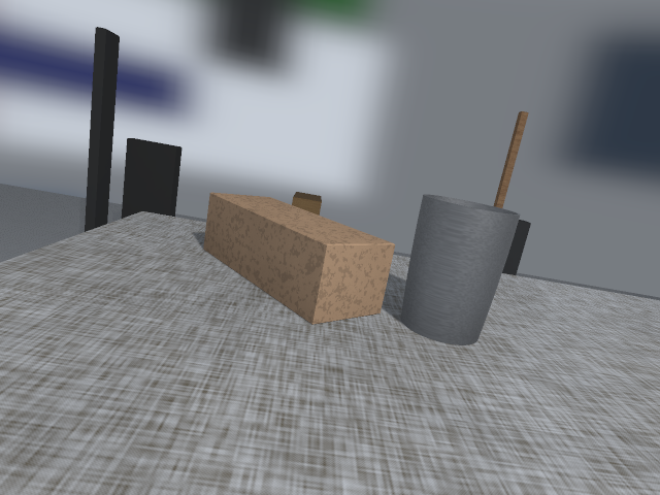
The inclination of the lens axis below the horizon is 13 deg.
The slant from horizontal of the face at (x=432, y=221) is 89 deg.
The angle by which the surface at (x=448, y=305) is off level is 86 deg.
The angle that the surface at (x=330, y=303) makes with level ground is 90 deg.
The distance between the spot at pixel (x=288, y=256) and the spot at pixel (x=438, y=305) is 10.7 cm.
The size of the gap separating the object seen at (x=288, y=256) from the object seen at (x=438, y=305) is 1.2 cm.
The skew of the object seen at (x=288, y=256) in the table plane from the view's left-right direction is 50 deg.
